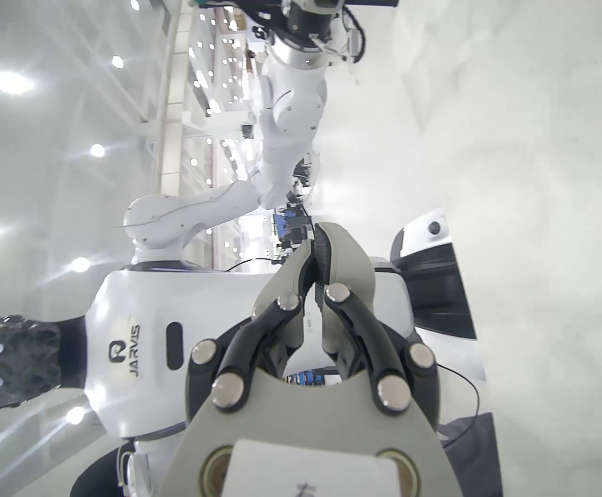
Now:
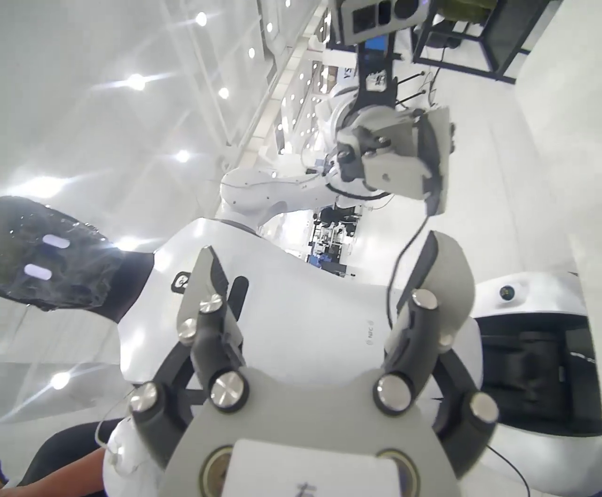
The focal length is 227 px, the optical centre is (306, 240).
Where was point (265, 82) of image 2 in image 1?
[162, 35]
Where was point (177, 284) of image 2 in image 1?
[112, 354]
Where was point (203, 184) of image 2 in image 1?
[133, 175]
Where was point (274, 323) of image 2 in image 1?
hidden
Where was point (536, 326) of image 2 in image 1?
hidden
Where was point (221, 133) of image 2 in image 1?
[131, 111]
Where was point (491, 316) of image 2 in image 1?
[425, 249]
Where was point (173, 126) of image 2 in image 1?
[72, 120]
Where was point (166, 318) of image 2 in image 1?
[118, 386]
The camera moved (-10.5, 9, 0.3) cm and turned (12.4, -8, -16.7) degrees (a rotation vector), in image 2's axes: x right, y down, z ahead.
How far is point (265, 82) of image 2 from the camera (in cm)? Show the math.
In image 1: (162, 35)
Lens distortion: too large to triangulate
Estimated depth ≈ 542.8 cm
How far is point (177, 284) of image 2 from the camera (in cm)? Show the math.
In image 1: (112, 354)
Lens distortion: too large to triangulate
Estimated depth ≈ 31.6 cm
